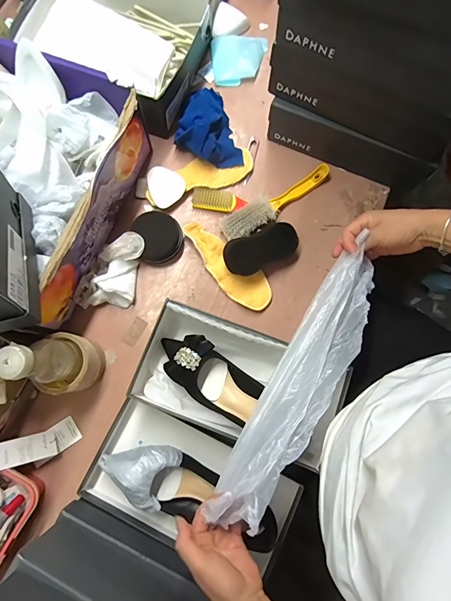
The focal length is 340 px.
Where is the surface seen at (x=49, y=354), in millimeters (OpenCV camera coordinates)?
(-245, 76, 474)

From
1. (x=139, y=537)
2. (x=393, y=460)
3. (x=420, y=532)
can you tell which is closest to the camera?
(x=420, y=532)

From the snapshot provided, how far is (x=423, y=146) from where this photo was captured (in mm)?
536

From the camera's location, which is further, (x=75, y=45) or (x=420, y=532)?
(x=75, y=45)

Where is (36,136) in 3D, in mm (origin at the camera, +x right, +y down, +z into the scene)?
(-279, -242, 501)

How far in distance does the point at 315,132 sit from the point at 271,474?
1.835 feet

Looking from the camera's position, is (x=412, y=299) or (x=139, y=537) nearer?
(x=139, y=537)

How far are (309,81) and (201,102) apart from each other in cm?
21.3

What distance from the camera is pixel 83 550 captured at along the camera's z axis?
0.415 m

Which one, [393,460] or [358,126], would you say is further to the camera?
[358,126]

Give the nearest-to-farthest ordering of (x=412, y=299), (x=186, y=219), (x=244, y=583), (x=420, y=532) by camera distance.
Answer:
(x=420, y=532), (x=244, y=583), (x=186, y=219), (x=412, y=299)

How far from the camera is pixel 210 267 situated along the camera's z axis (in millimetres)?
610

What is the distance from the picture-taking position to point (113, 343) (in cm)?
59.2

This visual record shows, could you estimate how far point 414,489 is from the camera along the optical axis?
0.270m

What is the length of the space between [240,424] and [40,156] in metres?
0.494

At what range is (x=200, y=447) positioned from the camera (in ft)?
1.815

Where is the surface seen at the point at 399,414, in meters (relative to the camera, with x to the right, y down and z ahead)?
(0.195, 0.127, 0.381)

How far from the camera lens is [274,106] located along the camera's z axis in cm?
59.3

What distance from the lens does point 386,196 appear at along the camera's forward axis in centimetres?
64.7

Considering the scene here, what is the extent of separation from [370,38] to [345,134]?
0.174m

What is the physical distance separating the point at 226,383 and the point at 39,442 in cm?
31.0

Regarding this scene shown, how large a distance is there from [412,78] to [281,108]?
216 mm

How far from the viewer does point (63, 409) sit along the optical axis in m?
0.570
